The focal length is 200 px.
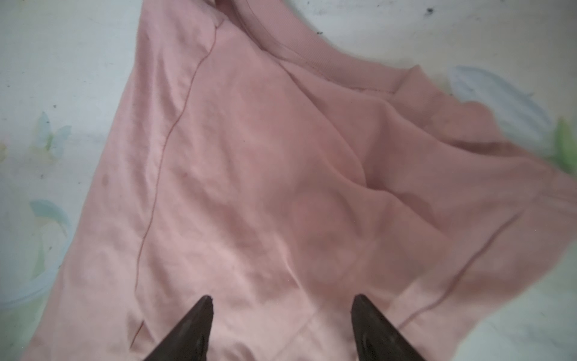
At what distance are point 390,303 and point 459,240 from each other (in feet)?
0.166

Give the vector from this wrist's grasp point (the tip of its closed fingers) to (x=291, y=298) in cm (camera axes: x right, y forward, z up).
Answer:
(0.7, 3.5, -1.4)

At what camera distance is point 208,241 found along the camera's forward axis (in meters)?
0.134

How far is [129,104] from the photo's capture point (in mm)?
156

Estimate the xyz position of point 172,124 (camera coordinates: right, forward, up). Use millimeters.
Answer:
(-79, 145, 45)

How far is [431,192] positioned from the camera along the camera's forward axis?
113 mm

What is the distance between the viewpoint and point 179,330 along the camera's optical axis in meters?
0.071

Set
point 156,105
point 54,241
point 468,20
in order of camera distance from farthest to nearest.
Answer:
point 54,241
point 156,105
point 468,20

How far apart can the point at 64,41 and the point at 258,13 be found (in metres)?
0.176

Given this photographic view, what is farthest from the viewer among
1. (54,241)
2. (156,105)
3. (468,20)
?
(54,241)

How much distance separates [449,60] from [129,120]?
0.712ft

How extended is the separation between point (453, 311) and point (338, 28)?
16.8cm

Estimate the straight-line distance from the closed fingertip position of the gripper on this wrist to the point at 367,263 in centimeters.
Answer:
5.8

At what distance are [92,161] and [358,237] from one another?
0.212m

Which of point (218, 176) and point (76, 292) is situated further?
point (76, 292)

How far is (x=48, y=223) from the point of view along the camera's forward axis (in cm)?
17.6

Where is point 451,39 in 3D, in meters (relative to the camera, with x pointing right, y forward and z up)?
(0.094, 0.113, 0.079)

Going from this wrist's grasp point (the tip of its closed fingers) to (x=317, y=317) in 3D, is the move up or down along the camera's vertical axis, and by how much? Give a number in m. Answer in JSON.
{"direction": "down", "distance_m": 0.024}

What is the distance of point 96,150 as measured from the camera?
164 mm

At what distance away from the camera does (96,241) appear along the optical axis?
16.1cm

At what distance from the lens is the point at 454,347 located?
11.2cm

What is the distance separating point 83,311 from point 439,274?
0.852 feet

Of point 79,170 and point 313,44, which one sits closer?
point 313,44

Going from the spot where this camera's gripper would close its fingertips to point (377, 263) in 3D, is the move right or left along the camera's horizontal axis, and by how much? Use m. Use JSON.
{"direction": "right", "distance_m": 0.057}

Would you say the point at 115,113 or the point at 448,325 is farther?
the point at 115,113

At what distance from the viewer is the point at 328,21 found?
0.415 ft

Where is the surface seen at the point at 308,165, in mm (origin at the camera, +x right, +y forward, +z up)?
(16, 125, 15)
